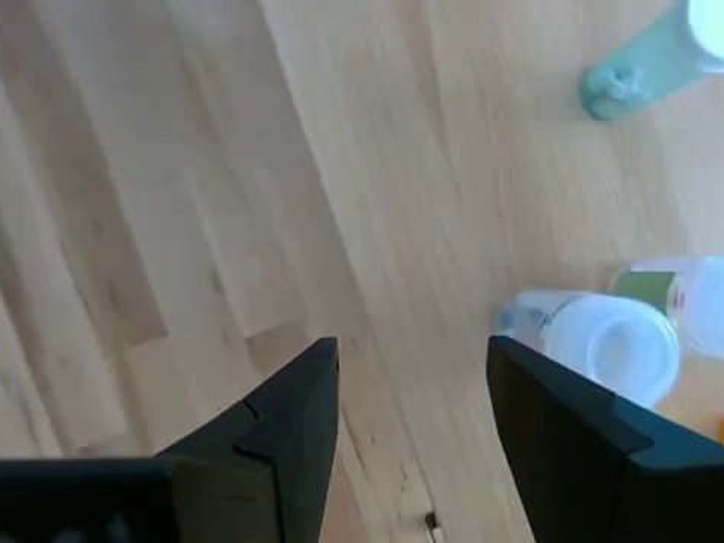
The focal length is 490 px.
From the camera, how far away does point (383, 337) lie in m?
0.184

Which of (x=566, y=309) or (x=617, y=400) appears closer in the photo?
(x=617, y=400)

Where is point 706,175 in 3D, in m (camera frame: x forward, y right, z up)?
(0.196, 0.142, 0.040)

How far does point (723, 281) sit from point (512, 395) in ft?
0.317

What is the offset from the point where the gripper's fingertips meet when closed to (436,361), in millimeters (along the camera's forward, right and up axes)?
(77, 15, -16)

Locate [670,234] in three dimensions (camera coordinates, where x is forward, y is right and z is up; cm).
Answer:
(19.5, 12.6, 1.5)

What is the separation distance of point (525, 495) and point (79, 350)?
12.22 inches

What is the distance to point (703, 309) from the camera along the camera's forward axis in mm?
143

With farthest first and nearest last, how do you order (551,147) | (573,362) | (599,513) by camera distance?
(551,147)
(573,362)
(599,513)

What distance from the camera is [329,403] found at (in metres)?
0.088

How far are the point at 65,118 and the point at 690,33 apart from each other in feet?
1.099

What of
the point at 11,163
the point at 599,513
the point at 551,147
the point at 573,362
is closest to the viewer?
the point at 599,513

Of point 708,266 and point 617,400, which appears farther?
point 708,266

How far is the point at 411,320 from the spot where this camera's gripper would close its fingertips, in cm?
7.7

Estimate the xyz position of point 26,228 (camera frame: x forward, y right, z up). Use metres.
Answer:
(0.311, -0.212, 0.027)

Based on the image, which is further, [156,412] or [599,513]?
[156,412]

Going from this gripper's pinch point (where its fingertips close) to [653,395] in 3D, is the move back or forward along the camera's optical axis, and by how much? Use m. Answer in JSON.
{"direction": "forward", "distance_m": 0.024}

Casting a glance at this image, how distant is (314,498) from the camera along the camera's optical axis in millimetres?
80

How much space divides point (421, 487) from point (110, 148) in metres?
0.306

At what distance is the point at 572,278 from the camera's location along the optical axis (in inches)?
7.61

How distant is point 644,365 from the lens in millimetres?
132

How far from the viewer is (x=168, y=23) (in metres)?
0.319

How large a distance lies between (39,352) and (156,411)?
3.20 inches

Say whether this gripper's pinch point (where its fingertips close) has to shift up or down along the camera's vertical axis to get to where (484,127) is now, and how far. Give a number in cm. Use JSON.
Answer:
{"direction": "up", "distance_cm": 7.5}

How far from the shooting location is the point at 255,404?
73mm

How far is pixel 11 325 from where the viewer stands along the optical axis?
31.1 cm
